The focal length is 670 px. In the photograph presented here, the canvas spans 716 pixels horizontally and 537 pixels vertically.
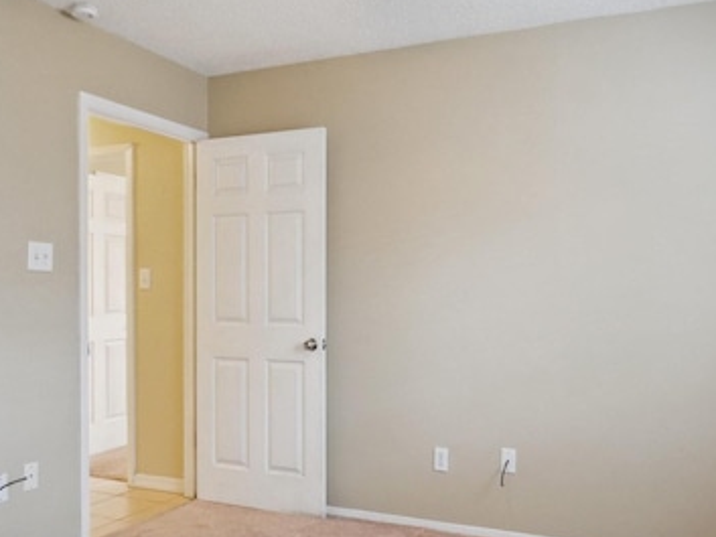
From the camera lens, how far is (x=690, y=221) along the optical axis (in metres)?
2.91

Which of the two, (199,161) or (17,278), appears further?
(199,161)

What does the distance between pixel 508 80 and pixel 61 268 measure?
2282mm

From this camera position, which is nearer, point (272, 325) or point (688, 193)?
point (688, 193)

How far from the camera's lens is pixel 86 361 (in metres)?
3.20

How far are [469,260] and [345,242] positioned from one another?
0.70 m

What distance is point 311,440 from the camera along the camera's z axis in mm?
3551

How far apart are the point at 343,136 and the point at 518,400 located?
1.67m

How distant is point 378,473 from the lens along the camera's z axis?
351 cm

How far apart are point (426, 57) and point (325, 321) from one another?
1.47m

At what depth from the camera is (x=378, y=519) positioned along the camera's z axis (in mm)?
3479

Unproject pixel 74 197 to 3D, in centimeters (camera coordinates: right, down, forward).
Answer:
(-132, -32, 317)

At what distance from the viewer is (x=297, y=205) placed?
3.64 meters

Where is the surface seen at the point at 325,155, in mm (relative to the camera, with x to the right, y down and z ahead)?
(-173, -604, 3648)

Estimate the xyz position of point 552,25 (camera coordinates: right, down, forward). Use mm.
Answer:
(920, -1142, 3212)

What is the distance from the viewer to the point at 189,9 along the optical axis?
10.2 feet

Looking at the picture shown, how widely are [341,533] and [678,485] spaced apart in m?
1.60

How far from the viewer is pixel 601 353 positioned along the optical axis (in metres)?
3.05

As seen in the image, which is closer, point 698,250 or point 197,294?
point 698,250

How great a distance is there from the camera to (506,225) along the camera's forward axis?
129 inches

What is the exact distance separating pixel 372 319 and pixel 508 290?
75cm
